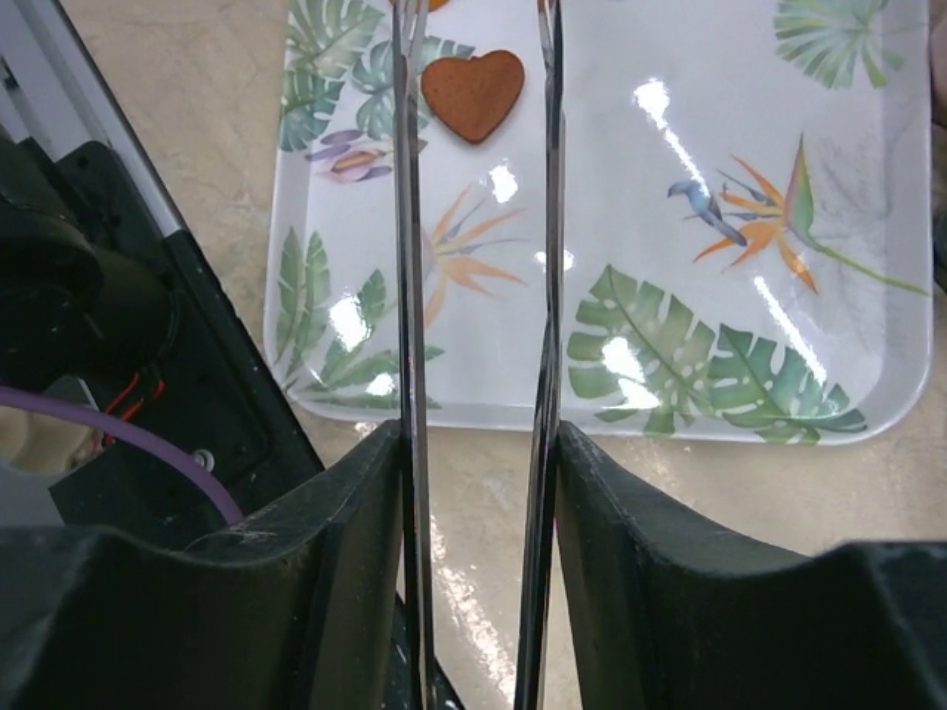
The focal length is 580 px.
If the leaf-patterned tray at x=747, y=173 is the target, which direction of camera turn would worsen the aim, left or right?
left
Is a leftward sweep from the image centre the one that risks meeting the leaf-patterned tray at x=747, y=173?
no
